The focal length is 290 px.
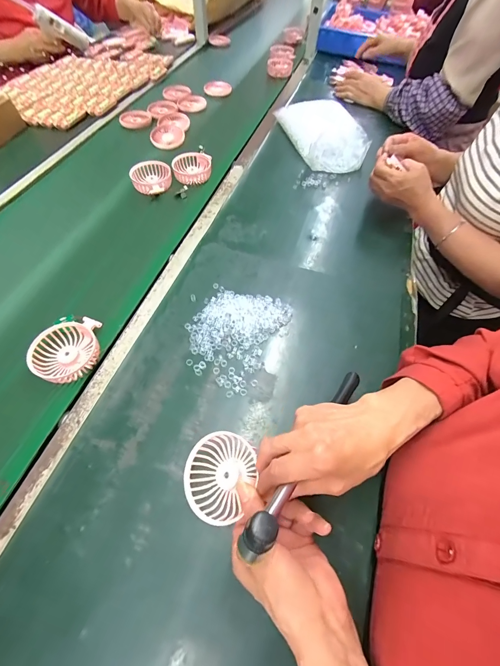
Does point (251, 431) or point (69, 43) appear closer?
point (251, 431)

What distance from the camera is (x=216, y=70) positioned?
127.8 cm

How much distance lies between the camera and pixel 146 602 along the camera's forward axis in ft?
0.957

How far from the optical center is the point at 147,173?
0.662 meters

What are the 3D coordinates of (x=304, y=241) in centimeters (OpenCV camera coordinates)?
(10.8, -18.1, 57.9)

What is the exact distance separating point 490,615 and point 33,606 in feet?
1.242

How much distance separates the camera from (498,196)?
49.8 centimetres

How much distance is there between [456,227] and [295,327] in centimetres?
36.8

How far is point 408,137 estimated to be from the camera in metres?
0.591

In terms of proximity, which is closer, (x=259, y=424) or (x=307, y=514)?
(x=307, y=514)

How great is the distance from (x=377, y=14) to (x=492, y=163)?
48.73 inches

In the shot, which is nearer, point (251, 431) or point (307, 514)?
point (307, 514)

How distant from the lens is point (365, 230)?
0.615 metres

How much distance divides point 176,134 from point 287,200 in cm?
37.3

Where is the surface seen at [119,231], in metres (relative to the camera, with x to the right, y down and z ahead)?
(-0.319, -0.248, 0.716)

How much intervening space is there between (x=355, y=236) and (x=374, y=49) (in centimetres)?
93.6

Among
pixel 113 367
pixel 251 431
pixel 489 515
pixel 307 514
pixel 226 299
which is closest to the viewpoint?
pixel 489 515

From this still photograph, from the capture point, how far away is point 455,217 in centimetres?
55.1

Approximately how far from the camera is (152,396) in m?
0.402

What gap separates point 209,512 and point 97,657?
0.147 m

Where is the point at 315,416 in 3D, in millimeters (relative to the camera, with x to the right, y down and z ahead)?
(62, 79, 276)

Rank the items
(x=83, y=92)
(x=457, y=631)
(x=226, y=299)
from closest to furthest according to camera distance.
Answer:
(x=457, y=631) → (x=226, y=299) → (x=83, y=92)

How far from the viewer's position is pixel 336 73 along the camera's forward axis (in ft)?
3.374
